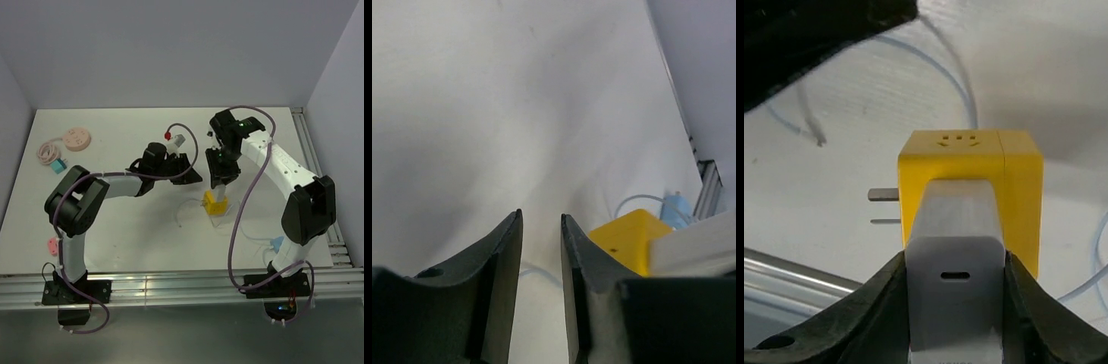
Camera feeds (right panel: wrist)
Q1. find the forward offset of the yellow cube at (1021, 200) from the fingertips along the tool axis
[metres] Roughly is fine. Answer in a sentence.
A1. The forward distance from the fingertips along the tool axis to the yellow cube at (1021, 200) is 0.03 metres.

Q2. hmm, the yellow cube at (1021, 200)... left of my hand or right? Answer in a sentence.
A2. To reach the yellow cube at (1021, 200), the hand has to go right.

